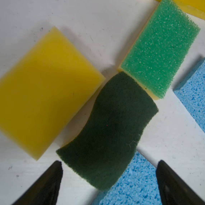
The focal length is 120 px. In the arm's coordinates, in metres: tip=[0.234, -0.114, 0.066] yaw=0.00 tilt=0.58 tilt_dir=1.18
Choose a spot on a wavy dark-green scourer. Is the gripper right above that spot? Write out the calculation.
Wavy dark-green scourer: pixel (108, 120)
Where the gripper would land: (99, 150)
Gap right in the picture: about 0.010 m
Gap up in the picture: about 0.030 m
Picture right, in the arm's axes = (cos(yaw), sin(yaw)) = (cos(0.00), sin(0.00)) = (1.000, 0.000)
Picture up, in the arm's axes = (-sin(yaw), cos(yaw)) = (0.000, 1.000)
Move = gap right * picture right + gap up * picture up = 0.010 * (1.000, 0.000) + 0.030 * (0.000, 1.000) = (0.010, 0.030) m
Target = tip + move = (0.234, -0.114) + (0.010, 0.030) = (0.244, -0.084) m
Length of the move = sqrt(0.010^2 + 0.030^2) = 0.032 m
Lined up (within 0.02 m)? 0.032 >= 0.02, so no
